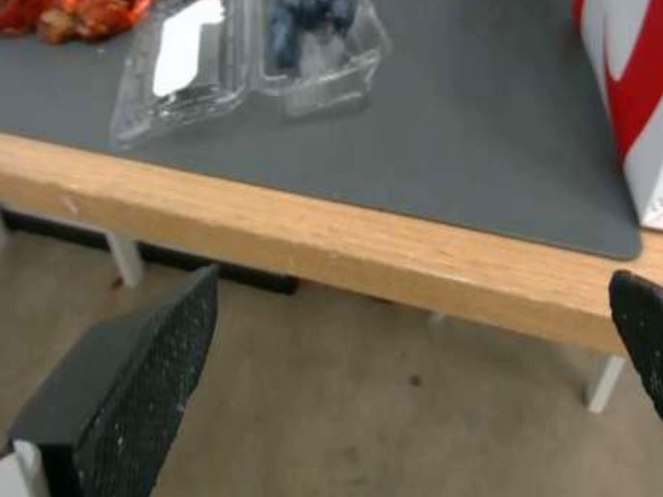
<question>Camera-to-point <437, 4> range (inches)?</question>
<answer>20.4</answer>
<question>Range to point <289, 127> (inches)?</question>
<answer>14.2</answer>
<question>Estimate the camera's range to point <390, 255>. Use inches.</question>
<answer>10.6</answer>
